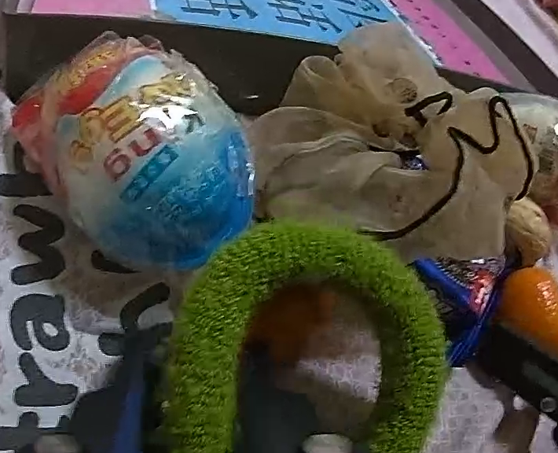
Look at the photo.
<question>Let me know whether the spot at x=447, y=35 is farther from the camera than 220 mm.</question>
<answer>yes</answer>
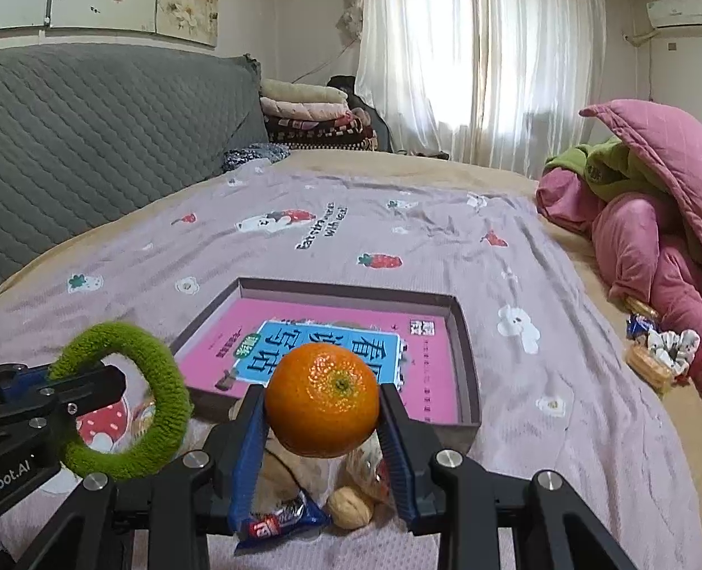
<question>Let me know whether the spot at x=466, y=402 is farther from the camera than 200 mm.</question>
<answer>yes</answer>
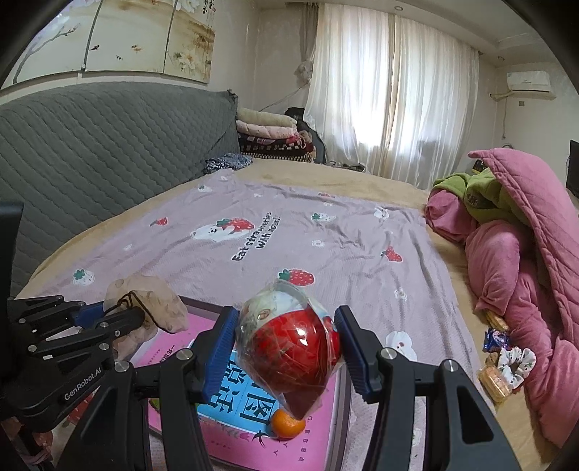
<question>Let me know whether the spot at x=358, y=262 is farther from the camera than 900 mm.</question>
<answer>no</answer>
